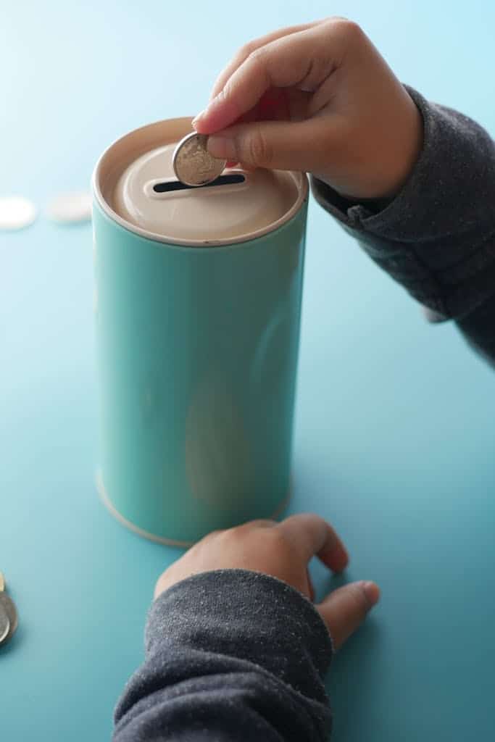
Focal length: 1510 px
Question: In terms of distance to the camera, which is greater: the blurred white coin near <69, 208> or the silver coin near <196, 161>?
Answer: The blurred white coin.

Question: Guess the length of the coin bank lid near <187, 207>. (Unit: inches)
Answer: Approx. 3.0 in.

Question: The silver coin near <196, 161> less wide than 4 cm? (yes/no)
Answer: Yes.

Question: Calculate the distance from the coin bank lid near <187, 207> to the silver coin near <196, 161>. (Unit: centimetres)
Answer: Approx. 1.8 cm.

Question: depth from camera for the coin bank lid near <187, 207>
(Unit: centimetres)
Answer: Approx. 56.6 cm.

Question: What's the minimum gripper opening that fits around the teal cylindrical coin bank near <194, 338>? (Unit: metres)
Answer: Approx. 0.077 m.

